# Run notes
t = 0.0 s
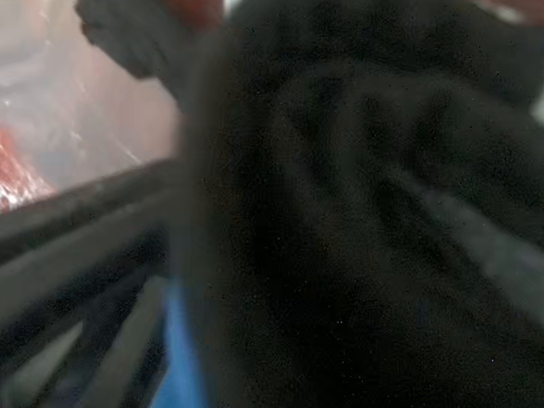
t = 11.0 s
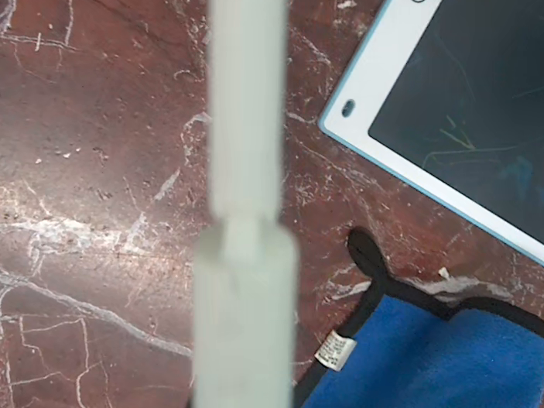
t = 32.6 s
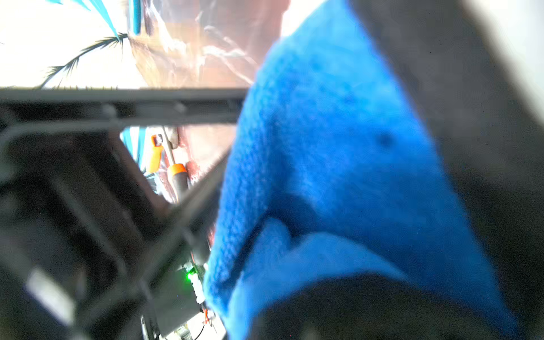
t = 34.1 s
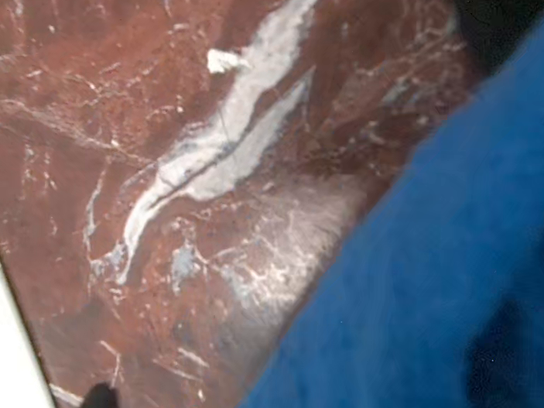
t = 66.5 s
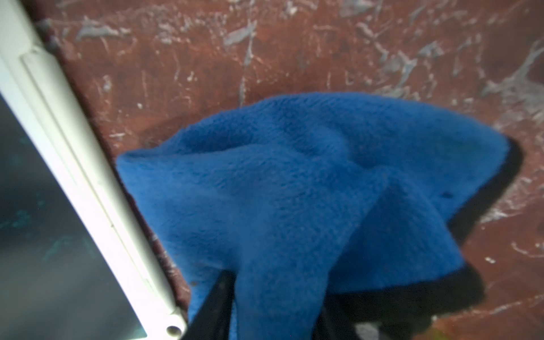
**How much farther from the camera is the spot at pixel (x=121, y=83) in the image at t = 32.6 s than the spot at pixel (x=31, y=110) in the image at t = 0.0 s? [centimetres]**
23.1 centimetres

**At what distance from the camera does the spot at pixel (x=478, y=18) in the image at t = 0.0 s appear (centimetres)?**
5.7 centimetres

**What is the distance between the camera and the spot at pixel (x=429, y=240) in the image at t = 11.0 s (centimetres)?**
35.9 centimetres

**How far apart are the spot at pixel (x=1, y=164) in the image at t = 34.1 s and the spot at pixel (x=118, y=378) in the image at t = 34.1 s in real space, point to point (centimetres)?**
7.6 centimetres

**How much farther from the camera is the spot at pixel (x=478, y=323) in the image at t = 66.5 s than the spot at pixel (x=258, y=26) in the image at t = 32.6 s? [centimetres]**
3.4 centimetres

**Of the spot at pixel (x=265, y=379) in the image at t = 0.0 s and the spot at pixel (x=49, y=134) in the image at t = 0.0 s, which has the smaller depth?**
The spot at pixel (x=265, y=379) in the image at t = 0.0 s

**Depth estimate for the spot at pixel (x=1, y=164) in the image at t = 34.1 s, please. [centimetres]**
16.7 centimetres

